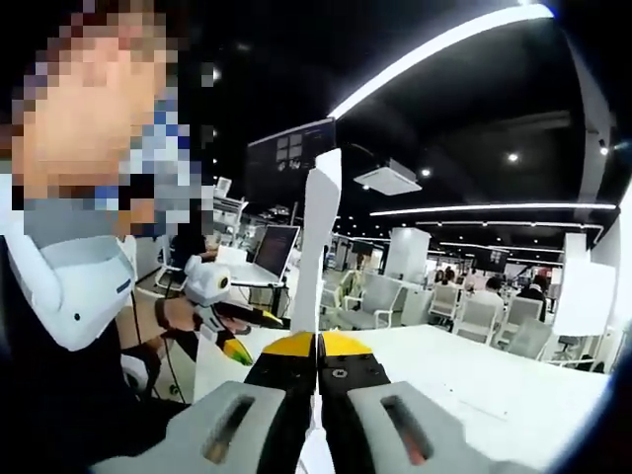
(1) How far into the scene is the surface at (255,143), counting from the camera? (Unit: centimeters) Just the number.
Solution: 104.6
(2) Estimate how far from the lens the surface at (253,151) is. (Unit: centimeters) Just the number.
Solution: 105.2
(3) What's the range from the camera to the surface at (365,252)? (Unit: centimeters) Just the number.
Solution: 541.1
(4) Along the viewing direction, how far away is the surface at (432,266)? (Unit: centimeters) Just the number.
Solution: 557.4
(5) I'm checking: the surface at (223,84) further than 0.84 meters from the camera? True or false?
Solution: true
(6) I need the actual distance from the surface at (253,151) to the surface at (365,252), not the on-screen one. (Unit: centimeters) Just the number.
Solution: 473.6
